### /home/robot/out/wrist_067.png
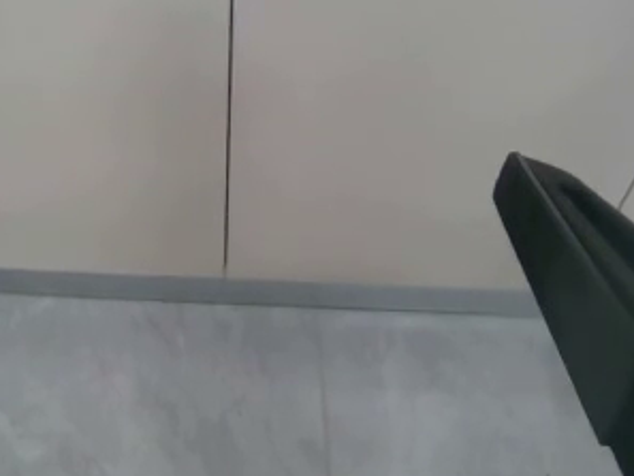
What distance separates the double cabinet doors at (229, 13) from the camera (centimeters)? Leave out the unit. 57.3
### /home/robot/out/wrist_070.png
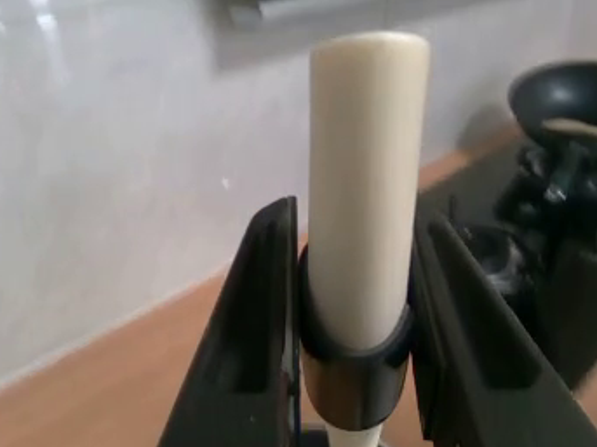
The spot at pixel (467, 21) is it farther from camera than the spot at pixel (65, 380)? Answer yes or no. Yes.
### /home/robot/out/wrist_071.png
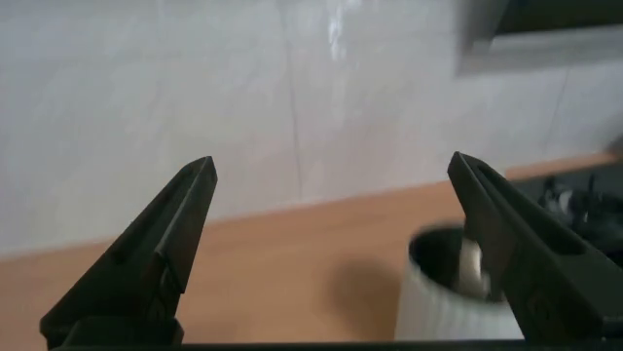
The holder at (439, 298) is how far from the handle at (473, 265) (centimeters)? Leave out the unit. 6.7
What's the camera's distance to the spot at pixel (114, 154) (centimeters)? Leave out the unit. 67.0
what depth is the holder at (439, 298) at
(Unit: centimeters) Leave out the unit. 30.5
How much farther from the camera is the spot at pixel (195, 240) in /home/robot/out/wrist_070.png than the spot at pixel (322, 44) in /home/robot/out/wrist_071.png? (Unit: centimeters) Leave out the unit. 15.0
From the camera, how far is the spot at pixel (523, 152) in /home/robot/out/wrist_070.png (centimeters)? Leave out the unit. 105.1
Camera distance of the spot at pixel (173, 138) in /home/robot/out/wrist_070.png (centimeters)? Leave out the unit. 71.9
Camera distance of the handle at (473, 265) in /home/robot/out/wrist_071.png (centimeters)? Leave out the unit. 34.0
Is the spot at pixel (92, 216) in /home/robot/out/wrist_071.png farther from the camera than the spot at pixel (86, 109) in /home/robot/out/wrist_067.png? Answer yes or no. Yes.
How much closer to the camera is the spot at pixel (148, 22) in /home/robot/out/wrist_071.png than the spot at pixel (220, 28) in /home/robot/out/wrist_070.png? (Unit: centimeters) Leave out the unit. 13.7
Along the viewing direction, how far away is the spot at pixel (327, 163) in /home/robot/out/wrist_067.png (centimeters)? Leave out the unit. 71.1
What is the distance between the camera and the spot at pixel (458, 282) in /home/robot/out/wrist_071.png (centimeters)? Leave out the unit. 34.0
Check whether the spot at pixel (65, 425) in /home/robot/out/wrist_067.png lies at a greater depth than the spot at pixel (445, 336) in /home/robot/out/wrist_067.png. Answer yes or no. No.
